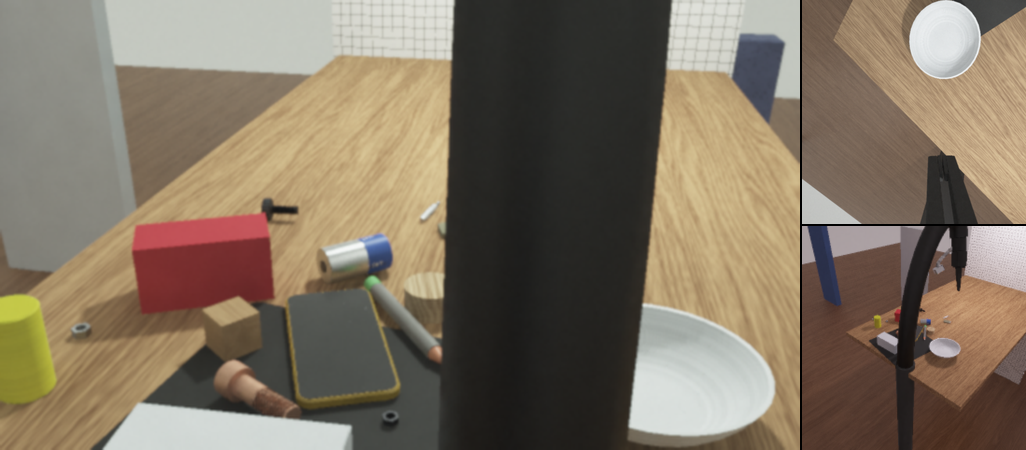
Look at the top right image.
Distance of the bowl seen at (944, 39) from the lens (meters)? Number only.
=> 0.344
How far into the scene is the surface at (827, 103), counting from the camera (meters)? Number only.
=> 2.005
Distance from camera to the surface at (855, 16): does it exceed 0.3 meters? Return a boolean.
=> True
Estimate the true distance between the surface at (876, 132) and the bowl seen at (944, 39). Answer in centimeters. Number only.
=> 176.1
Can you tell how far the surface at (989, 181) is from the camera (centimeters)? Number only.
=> 51.6
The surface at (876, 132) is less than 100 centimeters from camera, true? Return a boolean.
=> False
